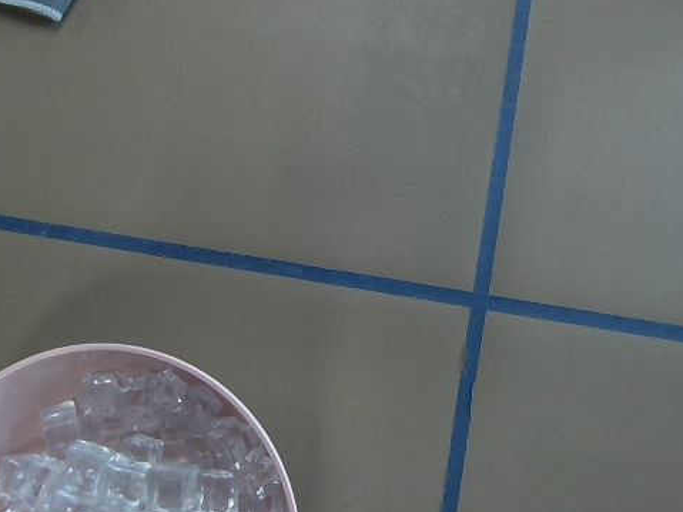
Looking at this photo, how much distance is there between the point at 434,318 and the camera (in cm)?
42.5

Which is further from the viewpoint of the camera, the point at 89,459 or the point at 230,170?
the point at 230,170

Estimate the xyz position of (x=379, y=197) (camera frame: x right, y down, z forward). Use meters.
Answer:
(0.025, -0.039, 0.435)

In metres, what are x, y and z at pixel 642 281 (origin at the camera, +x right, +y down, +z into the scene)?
(0.193, 0.016, 0.422)

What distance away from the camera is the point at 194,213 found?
43.9 centimetres

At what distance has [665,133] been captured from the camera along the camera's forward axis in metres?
0.432

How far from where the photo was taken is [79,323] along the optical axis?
0.434 m

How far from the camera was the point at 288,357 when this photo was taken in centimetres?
42.6

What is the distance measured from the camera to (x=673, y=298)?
42.0cm

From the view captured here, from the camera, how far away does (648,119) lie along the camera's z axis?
17.08 inches

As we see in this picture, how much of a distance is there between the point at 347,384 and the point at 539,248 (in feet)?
0.500

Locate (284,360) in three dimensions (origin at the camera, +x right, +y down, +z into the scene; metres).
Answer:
(-0.037, 0.067, 0.426)

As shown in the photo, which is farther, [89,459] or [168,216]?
[168,216]

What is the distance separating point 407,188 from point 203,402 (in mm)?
186

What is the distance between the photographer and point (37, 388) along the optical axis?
1.200 feet

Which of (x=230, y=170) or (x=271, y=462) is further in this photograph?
(x=230, y=170)

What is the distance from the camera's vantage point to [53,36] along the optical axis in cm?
45.7

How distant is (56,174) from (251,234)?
0.139 meters

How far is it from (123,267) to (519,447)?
0.918 feet

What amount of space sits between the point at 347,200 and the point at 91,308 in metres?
0.182

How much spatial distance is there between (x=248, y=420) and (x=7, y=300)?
21.3cm
